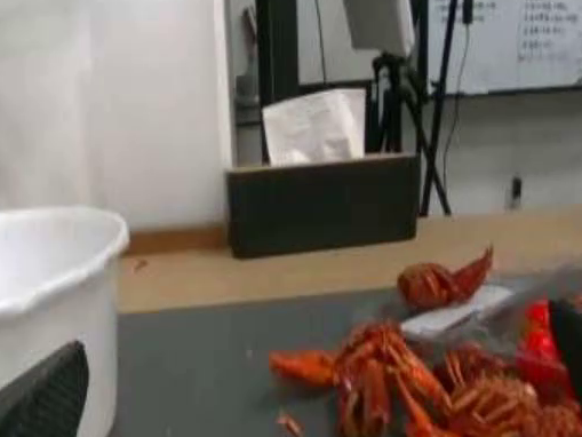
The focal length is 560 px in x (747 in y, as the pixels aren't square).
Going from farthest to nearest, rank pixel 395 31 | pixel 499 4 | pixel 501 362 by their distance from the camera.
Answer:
pixel 499 4 → pixel 395 31 → pixel 501 362

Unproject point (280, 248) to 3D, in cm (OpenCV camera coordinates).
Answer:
(-1.1, 2.8, 64.6)

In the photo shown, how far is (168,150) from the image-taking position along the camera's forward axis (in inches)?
27.29

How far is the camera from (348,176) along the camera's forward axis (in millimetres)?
649

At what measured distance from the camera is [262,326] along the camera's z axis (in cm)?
46.1

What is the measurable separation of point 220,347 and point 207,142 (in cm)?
30.8

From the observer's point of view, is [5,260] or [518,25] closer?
[5,260]

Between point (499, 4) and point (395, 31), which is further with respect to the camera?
point (499, 4)

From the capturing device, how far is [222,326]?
46.8 cm

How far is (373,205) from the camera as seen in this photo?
660 millimetres

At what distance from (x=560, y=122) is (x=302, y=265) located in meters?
2.619

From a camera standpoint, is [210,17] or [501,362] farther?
[210,17]

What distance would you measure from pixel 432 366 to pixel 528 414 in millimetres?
98

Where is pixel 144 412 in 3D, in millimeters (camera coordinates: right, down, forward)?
(-95, 95, 352)

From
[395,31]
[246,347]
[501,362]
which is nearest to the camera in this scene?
[501,362]

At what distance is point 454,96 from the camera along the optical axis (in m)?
2.614

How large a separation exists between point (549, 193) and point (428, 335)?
2.800 metres

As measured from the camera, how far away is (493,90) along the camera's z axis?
2618mm

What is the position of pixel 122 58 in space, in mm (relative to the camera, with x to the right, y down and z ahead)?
(-198, -140, 666)

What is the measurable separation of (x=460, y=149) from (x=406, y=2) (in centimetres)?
169.8

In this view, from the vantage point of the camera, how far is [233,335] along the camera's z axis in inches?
17.75

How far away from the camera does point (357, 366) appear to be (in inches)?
12.81

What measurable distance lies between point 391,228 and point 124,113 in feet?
1.111
